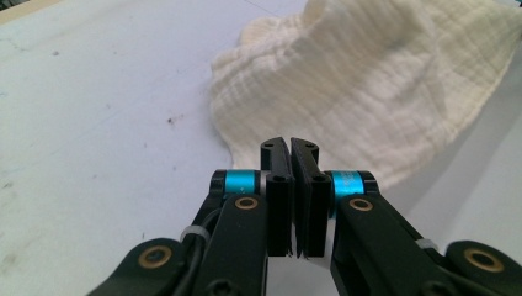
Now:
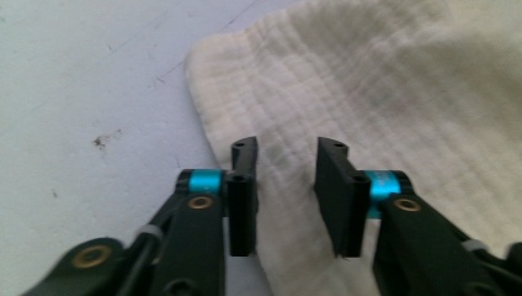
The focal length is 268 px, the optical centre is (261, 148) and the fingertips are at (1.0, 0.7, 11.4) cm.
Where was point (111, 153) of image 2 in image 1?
[177, 127]
